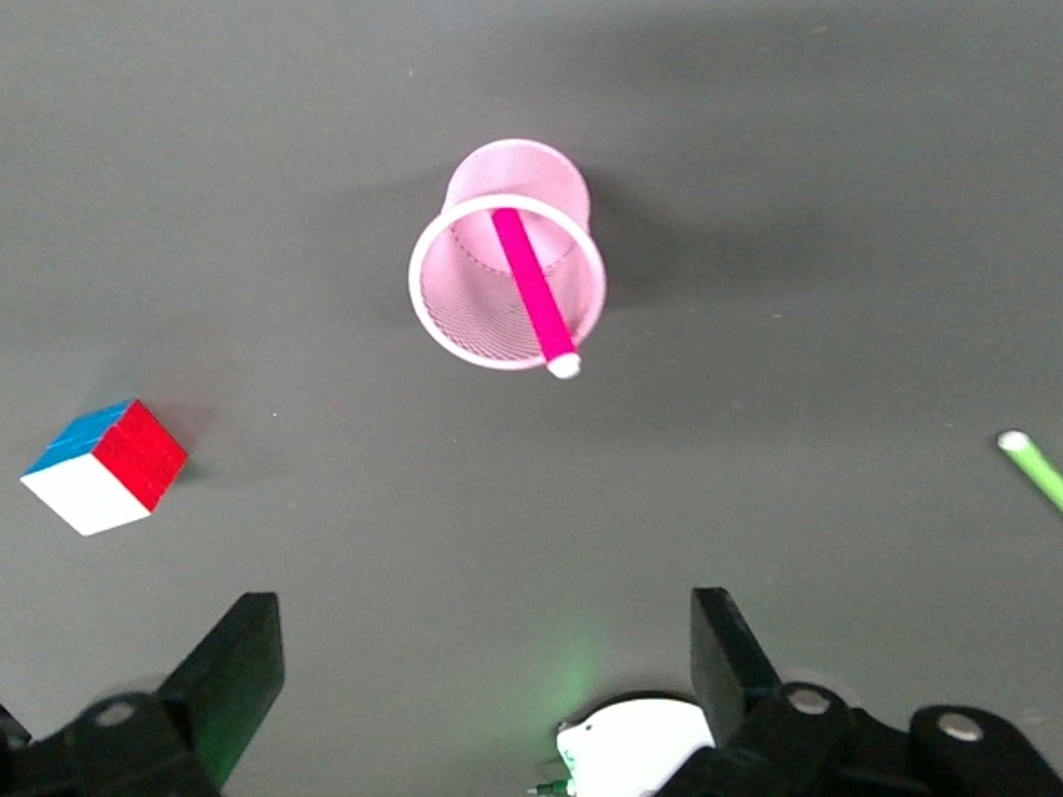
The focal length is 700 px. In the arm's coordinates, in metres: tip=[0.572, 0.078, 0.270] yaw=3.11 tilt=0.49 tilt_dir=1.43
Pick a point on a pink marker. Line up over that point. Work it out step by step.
Pink marker: pixel (546, 317)
Spot straight below the gripper: (532, 273)
Error right in the picture ≈ 0.007 m
Error up in the picture ≈ -0.015 m
Picture right, in the arm's axes = (cos(yaw), sin(yaw)) = (cos(3.11), sin(3.11)) = (-1.000, 0.032)
Picture up, in the arm's axes = (-sin(yaw), cos(yaw)) = (-0.032, -1.000)
Move = error right × picture right + error up × picture up = 0.007 × (-1.000, 0.032) + (-0.015) × (-0.032, -1.000) = (-0.007, 0.015) m
Goal = tip + move = (0.572, 0.078) + (-0.007, 0.015) = (0.565, 0.093) m
Length of the move = √((-0.007)² + 0.015²) = 0.017 m
Lined up before moving (within 0.02 m)? 0.017 < 0.02, so yes
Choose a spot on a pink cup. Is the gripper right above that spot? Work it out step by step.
Pink cup: pixel (465, 295)
Spot straight below the gripper: (532, 273)
Error right in the picture ≈ -0.038 m
Error up in the picture ≈ -0.030 m
Picture right, in the arm's axes = (cos(yaw), sin(yaw)) = (cos(3.11), sin(3.11)) = (-1.000, 0.032)
Picture up, in the arm's axes = (-sin(yaw), cos(yaw)) = (-0.032, -1.000)
Move = error right × picture right + error up × picture up = -0.038 × (-1.000, 0.032) + (-0.030) × (-0.032, -1.000) = (0.039, 0.029) m
Goal = tip + move = (0.572, 0.078) + (0.039, 0.029) = (0.611, 0.107) m
Length of the move = √(0.039² + 0.029²) = 0.049 m
Lined up (within 0.02 m)? 0.049 ≥ 0.02, so no
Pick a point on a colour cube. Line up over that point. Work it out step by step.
Colour cube: pixel (103, 476)
Spot straight below the gripper: (532, 273)
Error right in the picture ≈ -0.286 m
Error up in the picture ≈ -0.159 m
Picture right, in the arm's axes = (cos(yaw), sin(yaw)) = (cos(3.11), sin(3.11)) = (-1.000, 0.032)
Picture up, in the arm's axes = (-sin(yaw), cos(yaw)) = (-0.032, -1.000)
Move = error right × picture right + error up × picture up = -0.286 × (-1.000, 0.032) + (-0.159) × (-0.032, -1.000) = (0.291, 0.150) m
Goal = tip + move = (0.572, 0.078) + (0.291, 0.150) = (0.863, 0.228) m
Length of the move = √(0.291² + 0.150²) = 0.327 m
Lined up before moving (within 0.02 m)? 0.327 ≥ 0.02, so no
